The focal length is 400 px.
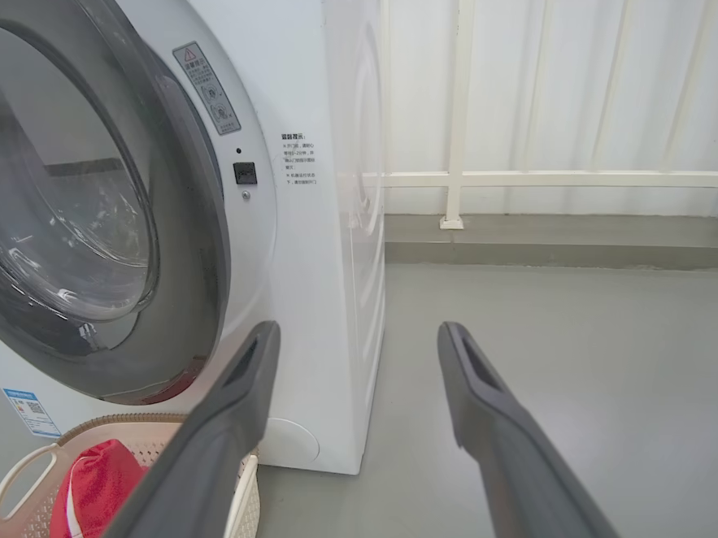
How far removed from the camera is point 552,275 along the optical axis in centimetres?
118.4

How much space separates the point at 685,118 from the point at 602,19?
0.357 meters

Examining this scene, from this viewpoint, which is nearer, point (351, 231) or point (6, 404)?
point (351, 231)

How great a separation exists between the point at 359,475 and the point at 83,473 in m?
0.381

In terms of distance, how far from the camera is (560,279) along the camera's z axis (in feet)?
3.786

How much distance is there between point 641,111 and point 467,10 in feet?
1.974

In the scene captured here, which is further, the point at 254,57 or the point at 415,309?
the point at 415,309

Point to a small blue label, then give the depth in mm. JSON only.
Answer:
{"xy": [29, 408], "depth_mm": 632}

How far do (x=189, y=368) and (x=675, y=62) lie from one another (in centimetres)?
146.8

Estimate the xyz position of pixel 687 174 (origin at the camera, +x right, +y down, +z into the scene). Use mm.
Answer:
(973, -280, 1207)

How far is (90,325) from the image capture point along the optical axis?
45.8cm

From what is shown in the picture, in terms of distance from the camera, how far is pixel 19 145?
1.491 ft

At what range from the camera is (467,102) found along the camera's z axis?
129.5cm

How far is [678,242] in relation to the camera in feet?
3.840

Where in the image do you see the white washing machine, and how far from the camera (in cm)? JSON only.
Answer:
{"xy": [313, 244], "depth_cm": 41.8}

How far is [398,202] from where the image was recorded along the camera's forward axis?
4.738 feet

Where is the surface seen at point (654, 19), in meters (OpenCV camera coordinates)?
(0.804, -0.679, 1.123)

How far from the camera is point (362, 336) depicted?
558 mm
